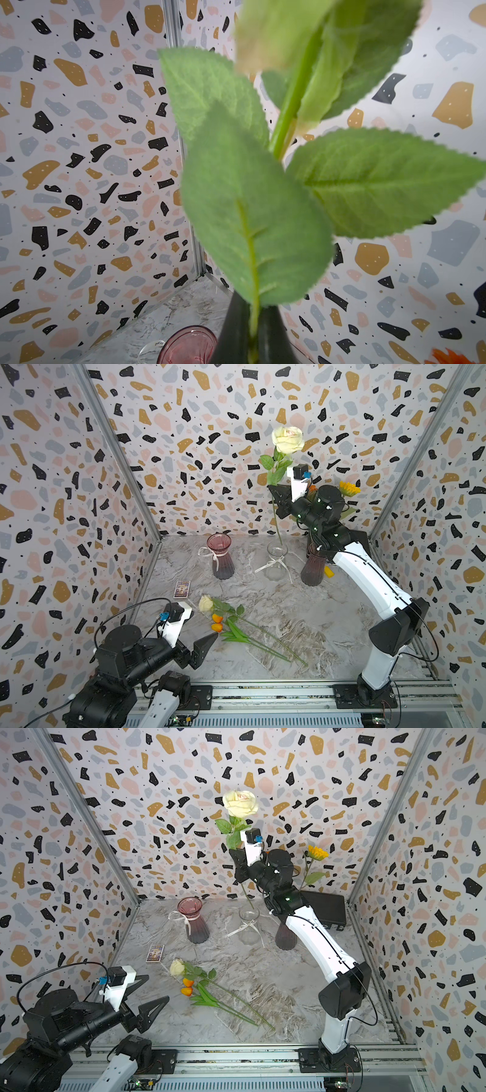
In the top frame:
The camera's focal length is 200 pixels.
farther target (the surface at column 45, row 308, the surface at column 455, row 134)	surface at column 45, row 308
closer to viewer the surface at column 371, row 304 vs the surface at column 192, row 275	surface at column 371, row 304
the surface at column 139, row 275 distance from lens (cm)	70
the surface at column 55, row 45 distance from lens (cm)	48
the surface at column 145, row 163 observed depth (cm)	65
